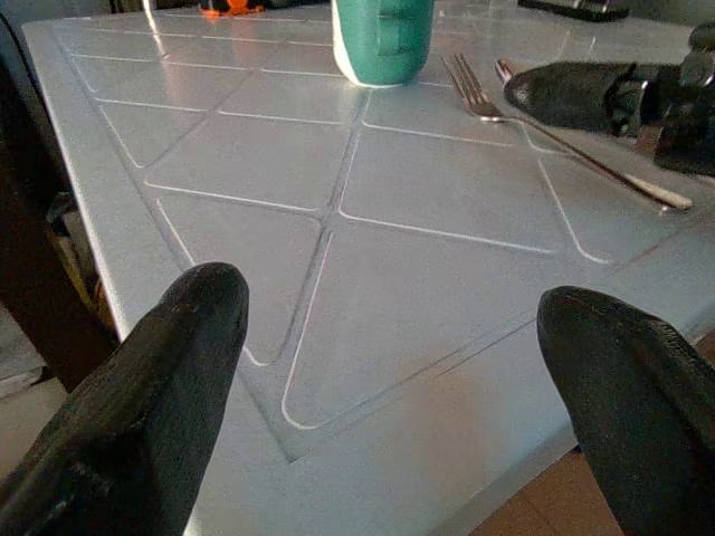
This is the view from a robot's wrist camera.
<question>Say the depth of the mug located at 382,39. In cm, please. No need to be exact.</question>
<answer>32</answer>
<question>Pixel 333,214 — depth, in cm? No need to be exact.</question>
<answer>21</answer>
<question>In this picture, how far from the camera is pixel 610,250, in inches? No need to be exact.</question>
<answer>8</answer>
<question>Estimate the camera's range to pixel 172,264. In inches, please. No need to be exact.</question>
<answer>7</answer>
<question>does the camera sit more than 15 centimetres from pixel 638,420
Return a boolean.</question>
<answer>False</answer>
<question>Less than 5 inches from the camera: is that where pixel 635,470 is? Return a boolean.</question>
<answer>True</answer>
